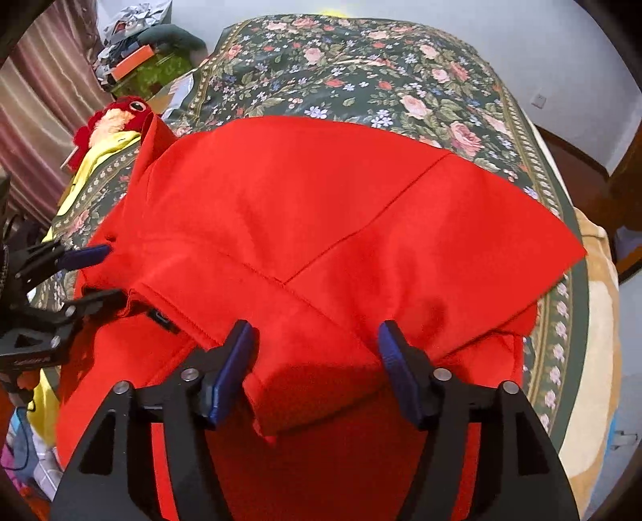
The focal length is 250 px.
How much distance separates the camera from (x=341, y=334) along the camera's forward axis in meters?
0.113

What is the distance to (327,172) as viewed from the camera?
16.7 cm

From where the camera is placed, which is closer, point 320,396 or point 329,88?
point 320,396

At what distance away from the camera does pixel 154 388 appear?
0.214 feet

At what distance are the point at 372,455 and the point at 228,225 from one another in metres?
0.162

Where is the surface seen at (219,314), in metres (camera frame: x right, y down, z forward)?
(-0.049, 0.026, 0.120)

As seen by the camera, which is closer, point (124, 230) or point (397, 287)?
point (397, 287)

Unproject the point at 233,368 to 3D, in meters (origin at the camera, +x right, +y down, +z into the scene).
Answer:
(-0.030, 0.038, 0.081)

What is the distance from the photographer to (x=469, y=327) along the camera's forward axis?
0.379ft

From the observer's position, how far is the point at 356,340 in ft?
0.368

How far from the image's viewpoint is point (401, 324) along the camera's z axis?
0.401ft

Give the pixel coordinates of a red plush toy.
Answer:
(116,116)

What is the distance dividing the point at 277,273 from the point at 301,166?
84 millimetres

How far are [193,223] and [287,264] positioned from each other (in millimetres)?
83

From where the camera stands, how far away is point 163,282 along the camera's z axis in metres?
0.127

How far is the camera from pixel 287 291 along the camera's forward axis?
129 mm

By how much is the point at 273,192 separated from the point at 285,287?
7.2cm

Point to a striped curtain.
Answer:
(36, 99)

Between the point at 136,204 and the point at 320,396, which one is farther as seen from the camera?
the point at 136,204
